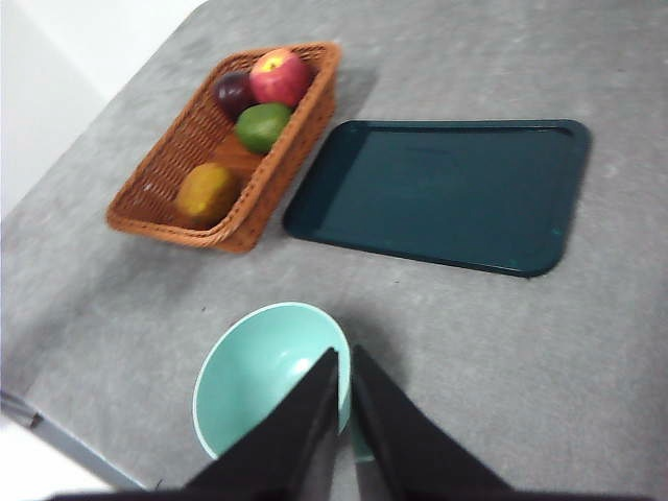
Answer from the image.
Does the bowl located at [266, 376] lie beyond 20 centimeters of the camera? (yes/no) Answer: Yes.
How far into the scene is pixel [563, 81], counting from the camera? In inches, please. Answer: Pixel [563, 81] sits about 18.0 inches away.
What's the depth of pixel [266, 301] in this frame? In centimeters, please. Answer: Estimated at 44.1 centimeters.
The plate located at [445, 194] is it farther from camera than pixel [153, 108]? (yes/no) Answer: No.
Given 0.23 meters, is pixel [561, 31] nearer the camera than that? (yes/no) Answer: No.
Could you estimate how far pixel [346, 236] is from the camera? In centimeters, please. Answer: I'd say 44.3 centimeters.
